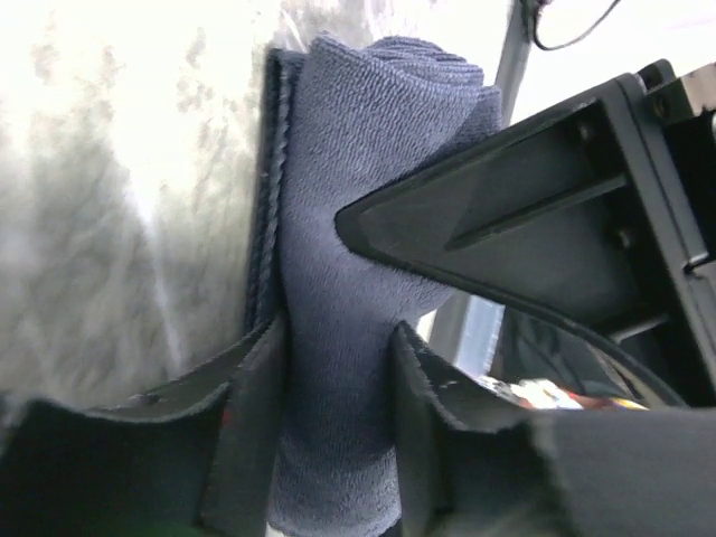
> Under 100 mm from my fingertips to the dark navy-blue towel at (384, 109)?
1: Yes
2: No
1
